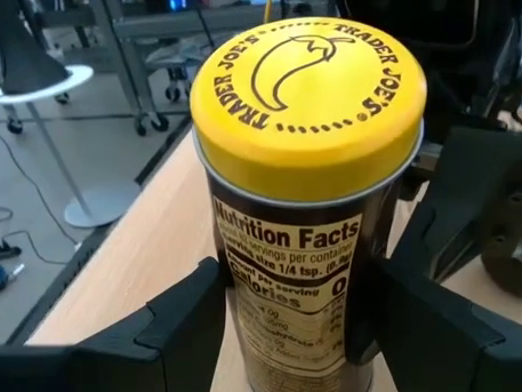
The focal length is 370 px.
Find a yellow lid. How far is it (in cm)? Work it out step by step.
Position in the image: (308, 90)
Edges: (191, 109), (423, 109)
Size in pixels = 423 - 191 = 232 px
Actual size ≈ 4.2 cm
Depth = focal length · actual size / size in pixels = 370 · 4.2 / 232 = 6.7 cm
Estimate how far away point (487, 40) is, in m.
0.125
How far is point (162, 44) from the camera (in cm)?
239.8
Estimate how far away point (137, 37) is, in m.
2.295
